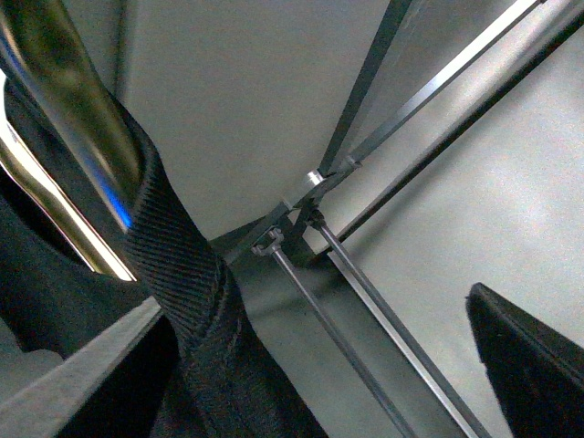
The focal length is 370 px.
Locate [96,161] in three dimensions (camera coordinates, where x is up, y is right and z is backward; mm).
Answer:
(13, -41, -76)

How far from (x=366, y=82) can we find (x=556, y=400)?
47.8 cm

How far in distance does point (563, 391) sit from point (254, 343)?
2.41 inches

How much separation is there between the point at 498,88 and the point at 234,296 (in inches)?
40.57

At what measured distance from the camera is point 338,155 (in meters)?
0.672

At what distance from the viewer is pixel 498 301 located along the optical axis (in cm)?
9.0

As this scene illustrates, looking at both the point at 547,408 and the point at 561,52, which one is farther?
the point at 561,52

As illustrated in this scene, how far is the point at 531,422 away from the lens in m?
0.078

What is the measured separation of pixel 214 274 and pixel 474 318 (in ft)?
0.236

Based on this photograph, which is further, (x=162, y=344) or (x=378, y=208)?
(x=378, y=208)

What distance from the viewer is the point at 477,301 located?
9.9cm

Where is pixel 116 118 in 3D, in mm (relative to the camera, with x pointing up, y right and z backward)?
(23, -39, -80)

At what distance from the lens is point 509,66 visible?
32.61 inches

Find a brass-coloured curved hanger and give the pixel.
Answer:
[64,82]

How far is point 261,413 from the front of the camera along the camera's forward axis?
0.073m

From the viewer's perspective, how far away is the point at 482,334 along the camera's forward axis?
0.094 meters

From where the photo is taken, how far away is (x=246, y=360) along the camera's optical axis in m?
0.073

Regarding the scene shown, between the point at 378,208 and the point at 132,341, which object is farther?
the point at 378,208
